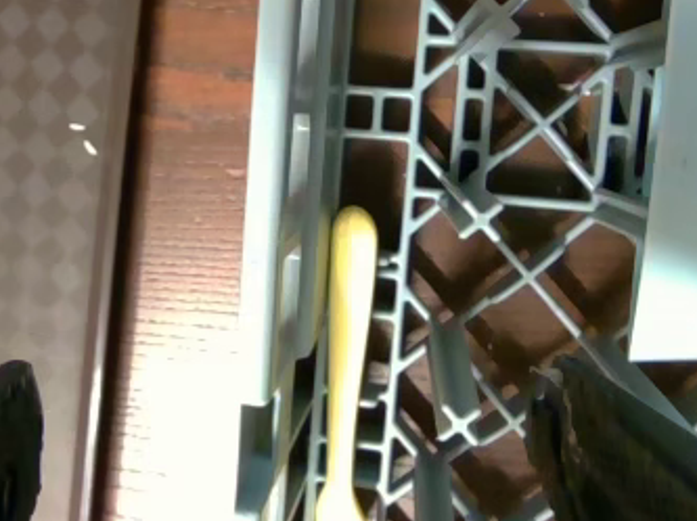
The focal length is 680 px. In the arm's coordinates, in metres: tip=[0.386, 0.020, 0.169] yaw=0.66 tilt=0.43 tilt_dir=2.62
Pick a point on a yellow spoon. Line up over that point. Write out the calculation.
Yellow spoon: at (361, 233)
Spot straight below the gripper: (351, 254)
Offset right in the picture ≈ 0.003 m
Offset up in the picture ≈ 0.008 m
Picture right, in the arm's axes = (cos(yaw), sin(yaw)) = (cos(0.66), sin(0.66)) = (0.790, 0.613)
Picture up, in the arm's axes = (-sin(yaw), cos(yaw)) = (-0.613, 0.790)
Move = offset right × picture right + offset up × picture up = 0.003 × (0.790, 0.613) + 0.008 × (-0.613, 0.790) = (-0.003, 0.008) m
Goal = tip + move = (0.386, 0.020) + (-0.003, 0.008) = (0.383, 0.028) m
Distance to move = √((-0.003)² + 0.008²) = 0.009 m
Lined up before the move (within 0.02 m)? 0.009 < 0.02, so yes
